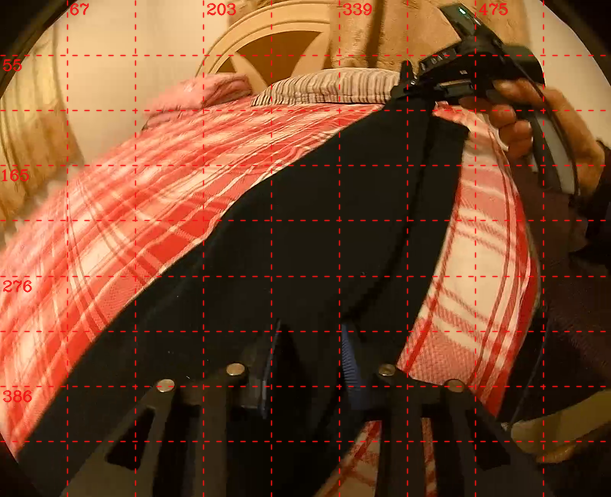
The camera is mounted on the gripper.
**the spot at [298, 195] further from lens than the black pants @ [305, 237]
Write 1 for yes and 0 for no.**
1

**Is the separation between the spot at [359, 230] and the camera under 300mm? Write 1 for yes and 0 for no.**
1

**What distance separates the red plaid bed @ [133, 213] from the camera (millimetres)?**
about 245mm

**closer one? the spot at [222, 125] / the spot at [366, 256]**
the spot at [366, 256]

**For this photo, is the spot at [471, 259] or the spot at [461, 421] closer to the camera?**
the spot at [461, 421]

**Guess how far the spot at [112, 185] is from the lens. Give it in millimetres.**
about 352mm

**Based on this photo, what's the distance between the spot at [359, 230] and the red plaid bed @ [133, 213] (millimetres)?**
about 285mm

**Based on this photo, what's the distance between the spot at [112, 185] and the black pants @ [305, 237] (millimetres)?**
about 486mm

